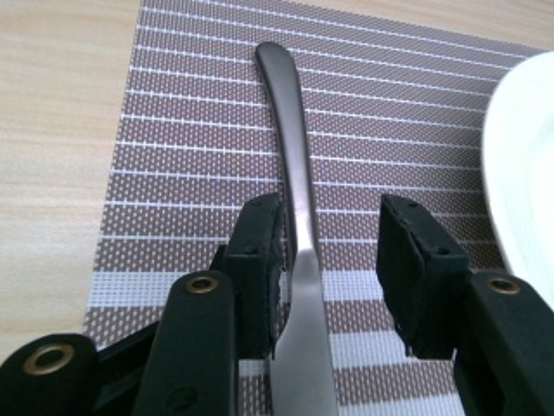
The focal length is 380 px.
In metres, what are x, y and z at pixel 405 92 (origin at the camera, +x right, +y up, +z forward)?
(0.067, 0.060, 0.191)

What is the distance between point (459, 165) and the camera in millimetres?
176

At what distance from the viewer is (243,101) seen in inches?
6.55

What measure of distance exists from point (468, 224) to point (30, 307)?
0.166 m

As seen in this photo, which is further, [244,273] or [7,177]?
[7,177]

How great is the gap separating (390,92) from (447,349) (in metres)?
0.145

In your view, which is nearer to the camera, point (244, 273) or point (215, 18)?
point (244, 273)

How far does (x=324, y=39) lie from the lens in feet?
0.644

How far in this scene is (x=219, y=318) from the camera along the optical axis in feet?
0.204

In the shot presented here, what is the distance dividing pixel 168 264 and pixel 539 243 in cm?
13.3

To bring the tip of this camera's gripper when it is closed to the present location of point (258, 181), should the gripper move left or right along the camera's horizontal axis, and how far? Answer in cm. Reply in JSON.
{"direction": "left", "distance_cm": 2.3}

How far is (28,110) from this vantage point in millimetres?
144

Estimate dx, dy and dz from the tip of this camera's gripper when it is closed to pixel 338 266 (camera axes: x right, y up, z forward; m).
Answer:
(0.007, -0.014, 0.028)

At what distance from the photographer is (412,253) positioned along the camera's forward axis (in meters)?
0.078

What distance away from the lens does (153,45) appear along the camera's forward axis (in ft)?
0.557

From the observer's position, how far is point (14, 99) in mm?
144

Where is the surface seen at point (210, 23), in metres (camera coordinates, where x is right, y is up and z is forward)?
(-0.032, 0.089, 0.183)

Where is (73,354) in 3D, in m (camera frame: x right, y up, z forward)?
(-0.030, -0.022, 0.058)

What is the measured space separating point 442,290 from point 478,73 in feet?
0.623

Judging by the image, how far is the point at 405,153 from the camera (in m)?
0.172

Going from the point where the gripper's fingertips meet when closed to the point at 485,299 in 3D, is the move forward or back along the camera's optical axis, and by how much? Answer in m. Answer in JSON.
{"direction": "back", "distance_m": 0.049}

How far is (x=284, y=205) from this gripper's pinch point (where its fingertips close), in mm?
40

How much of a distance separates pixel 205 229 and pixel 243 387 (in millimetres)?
54

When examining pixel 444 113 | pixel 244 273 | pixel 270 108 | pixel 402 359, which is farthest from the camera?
pixel 444 113

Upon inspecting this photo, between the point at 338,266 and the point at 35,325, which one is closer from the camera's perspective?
the point at 35,325

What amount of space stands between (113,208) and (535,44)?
0.280m

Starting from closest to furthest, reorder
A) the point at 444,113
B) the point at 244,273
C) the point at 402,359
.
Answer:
1. the point at 244,273
2. the point at 402,359
3. the point at 444,113
